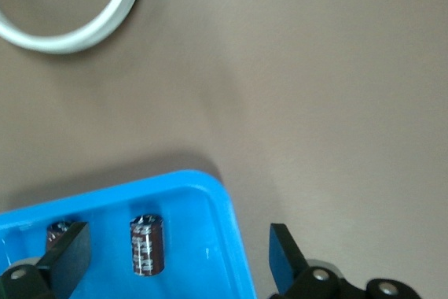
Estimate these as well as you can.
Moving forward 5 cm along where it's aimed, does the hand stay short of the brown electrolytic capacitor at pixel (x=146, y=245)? yes
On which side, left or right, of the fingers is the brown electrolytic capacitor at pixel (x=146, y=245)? left
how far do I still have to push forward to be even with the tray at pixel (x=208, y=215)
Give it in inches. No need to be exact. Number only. 5
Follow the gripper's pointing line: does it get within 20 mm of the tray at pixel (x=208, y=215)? no
